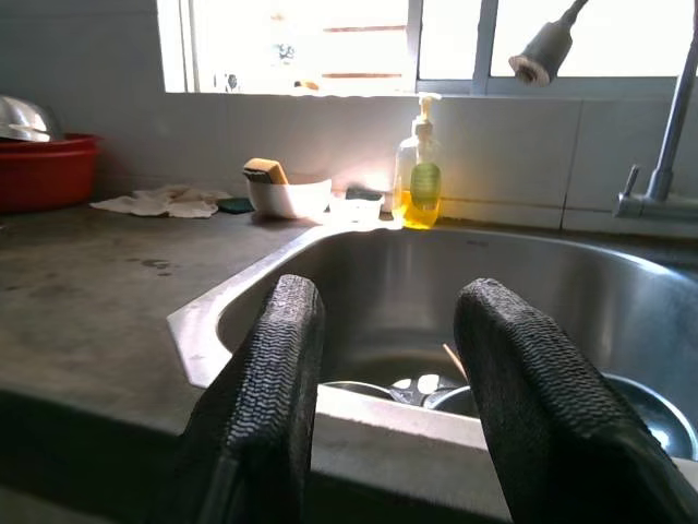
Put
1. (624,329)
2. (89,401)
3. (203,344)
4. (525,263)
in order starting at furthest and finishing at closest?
(525,263) → (624,329) → (203,344) → (89,401)

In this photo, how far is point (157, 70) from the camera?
817 mm

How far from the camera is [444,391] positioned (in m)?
0.604

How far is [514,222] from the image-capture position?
685 mm

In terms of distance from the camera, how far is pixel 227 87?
913 mm

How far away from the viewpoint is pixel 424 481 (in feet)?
0.617

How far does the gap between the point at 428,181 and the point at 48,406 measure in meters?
0.517

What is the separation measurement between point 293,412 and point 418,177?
0.598m

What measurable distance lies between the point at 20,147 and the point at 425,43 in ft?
2.131

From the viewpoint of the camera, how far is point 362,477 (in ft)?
0.623

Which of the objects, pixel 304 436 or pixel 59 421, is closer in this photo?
pixel 304 436

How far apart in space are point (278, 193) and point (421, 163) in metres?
0.213

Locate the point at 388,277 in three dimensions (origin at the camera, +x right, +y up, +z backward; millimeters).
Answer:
(59, -31, -664)

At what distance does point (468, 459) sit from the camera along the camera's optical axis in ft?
0.660

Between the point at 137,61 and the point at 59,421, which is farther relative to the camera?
the point at 137,61

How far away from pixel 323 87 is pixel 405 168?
1.343 feet

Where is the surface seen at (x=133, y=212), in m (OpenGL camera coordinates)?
(-0.343, 0.071, -0.704)

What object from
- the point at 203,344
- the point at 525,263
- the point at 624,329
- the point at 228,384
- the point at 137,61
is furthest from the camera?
the point at 137,61

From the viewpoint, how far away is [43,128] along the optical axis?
2.368 feet

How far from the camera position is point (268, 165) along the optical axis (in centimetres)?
65.0

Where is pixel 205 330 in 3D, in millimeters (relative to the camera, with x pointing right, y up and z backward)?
(-104, -53, -322)

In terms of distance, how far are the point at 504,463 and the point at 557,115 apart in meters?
0.659

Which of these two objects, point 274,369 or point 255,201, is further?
point 255,201
